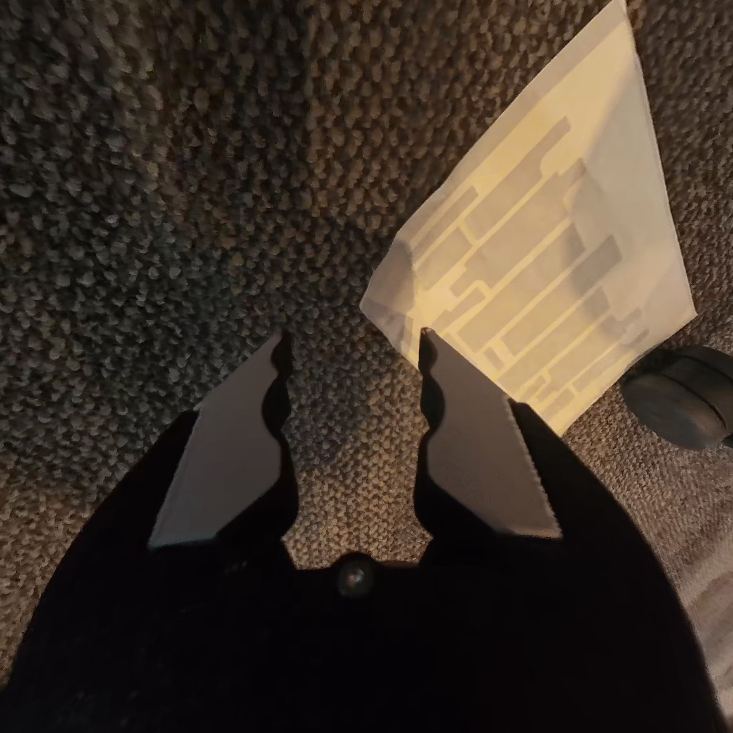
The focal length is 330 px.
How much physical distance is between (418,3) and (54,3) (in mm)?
115

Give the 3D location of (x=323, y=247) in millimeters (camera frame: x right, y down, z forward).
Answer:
(-19, -54, 150)

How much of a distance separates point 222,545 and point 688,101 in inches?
10.59

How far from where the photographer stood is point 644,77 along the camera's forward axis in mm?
156

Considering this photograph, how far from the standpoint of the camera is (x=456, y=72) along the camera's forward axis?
0.133 meters

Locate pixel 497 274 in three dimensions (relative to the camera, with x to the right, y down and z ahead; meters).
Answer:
(0.071, -0.050, 0.183)

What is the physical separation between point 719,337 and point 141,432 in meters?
0.407

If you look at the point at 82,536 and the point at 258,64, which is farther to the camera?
the point at 258,64

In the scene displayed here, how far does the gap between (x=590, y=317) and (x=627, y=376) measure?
7.6cm

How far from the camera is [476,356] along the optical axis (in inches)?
8.10

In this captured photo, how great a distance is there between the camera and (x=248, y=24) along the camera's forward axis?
10.9 centimetres

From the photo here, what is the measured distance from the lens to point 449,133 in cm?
14.3

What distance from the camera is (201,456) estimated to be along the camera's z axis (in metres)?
0.076

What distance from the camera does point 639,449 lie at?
31.6 centimetres

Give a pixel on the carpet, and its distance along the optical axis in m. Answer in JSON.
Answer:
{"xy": [176, 183], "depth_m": 0.123}

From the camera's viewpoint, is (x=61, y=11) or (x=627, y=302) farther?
(x=627, y=302)

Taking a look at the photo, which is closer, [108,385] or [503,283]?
[108,385]

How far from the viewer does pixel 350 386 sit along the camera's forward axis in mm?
189
